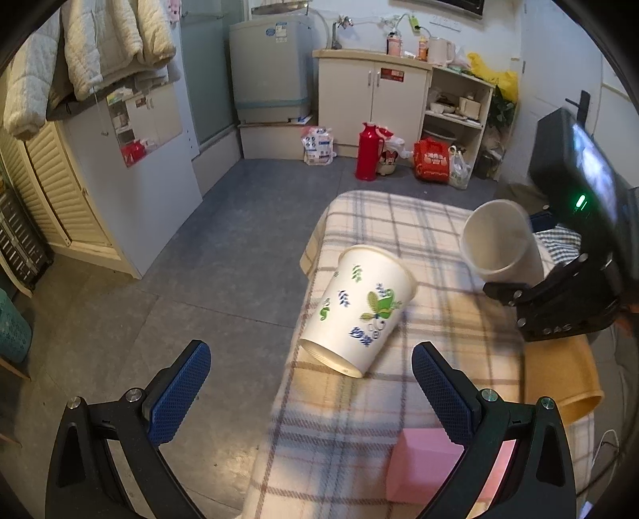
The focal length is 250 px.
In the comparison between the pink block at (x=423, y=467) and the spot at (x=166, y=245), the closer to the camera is the pink block at (x=423, y=467).
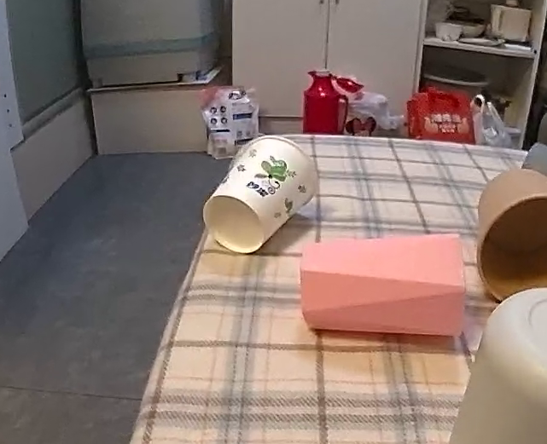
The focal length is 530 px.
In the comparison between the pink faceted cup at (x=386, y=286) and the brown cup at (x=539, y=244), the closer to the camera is the pink faceted cup.
